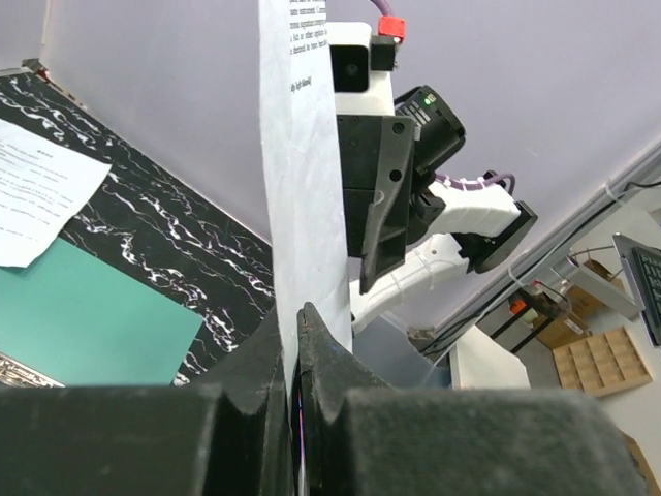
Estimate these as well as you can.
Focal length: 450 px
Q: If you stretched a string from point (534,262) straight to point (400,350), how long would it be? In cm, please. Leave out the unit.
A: 30.1
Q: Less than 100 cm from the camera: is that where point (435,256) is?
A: Yep.
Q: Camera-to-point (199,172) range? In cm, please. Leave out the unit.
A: 93.5
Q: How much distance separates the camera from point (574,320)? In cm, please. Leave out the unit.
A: 320.2
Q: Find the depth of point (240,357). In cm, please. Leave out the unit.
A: 9.3
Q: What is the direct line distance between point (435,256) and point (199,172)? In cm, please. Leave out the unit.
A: 54.5
